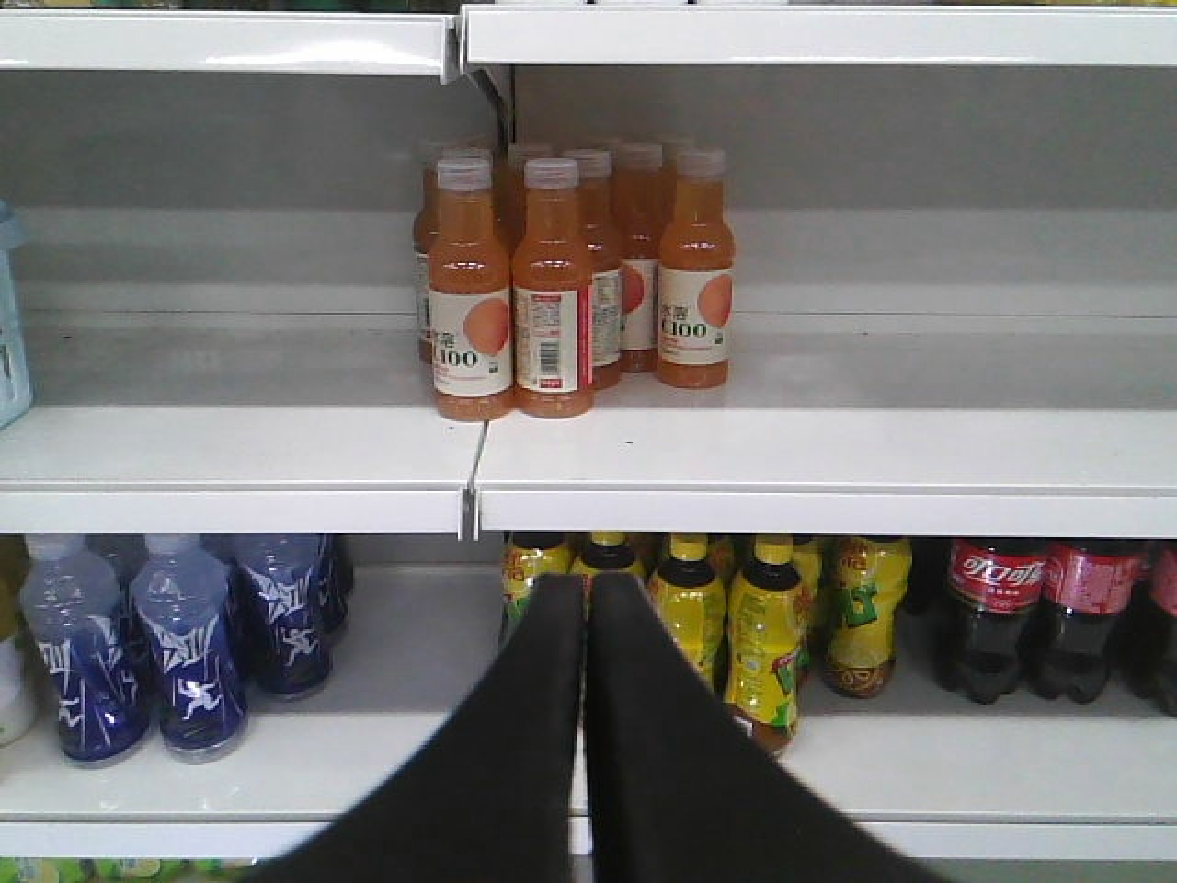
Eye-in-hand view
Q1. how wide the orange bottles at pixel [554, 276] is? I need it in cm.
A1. 6.1cm.

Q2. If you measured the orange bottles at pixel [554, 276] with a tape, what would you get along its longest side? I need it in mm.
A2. 201mm.

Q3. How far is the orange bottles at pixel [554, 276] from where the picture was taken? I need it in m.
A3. 0.692m.

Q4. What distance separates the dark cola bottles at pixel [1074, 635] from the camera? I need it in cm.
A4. 83.3cm.

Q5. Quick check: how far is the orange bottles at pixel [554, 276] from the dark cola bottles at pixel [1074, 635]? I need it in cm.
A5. 57.7cm.

